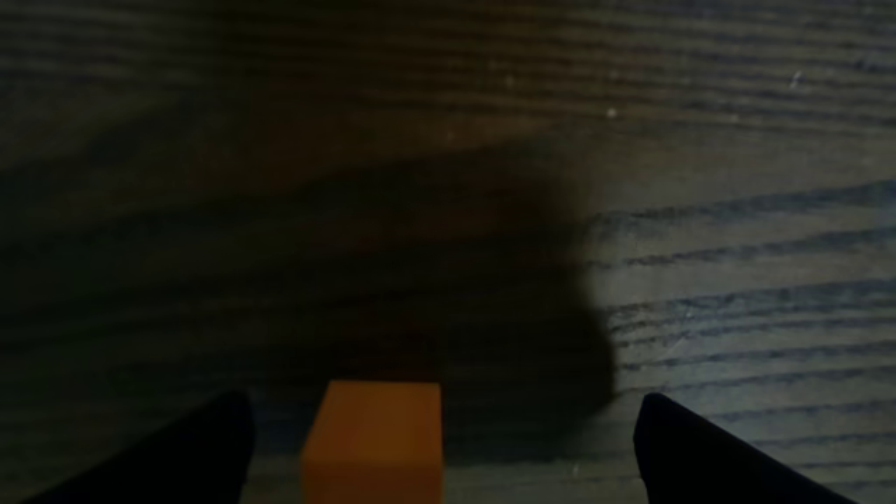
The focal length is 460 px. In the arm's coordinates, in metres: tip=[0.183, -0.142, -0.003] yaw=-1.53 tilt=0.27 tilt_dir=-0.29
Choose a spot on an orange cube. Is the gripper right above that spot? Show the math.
Orange cube: at (374, 441)
Where the gripper would land: (439, 421)
Offset right in the picture ≈ -0.012 m
Offset up in the picture ≈ 0.003 m
Picture right, in the arm's axes = (cos(yaw), sin(yaw)) = (cos(-1.53), sin(-1.53)) = (0.041, -0.999)
Picture up, in the arm's axes = (-sin(yaw), cos(yaw)) = (0.999, 0.041)
Move = offset right × picture right + offset up × picture up = -0.012 × (0.041, -0.999) + 0.003 × (0.999, 0.041) = (0.003, 0.012) m
Goal = tip + move = (0.183, -0.142) + (0.003, 0.012) = (0.186, -0.130) m
Distance to move = √(0.003² + 0.012²) = 0.012 m
Lined up (within 0.02 m)? 0.012 < 0.02, so yes
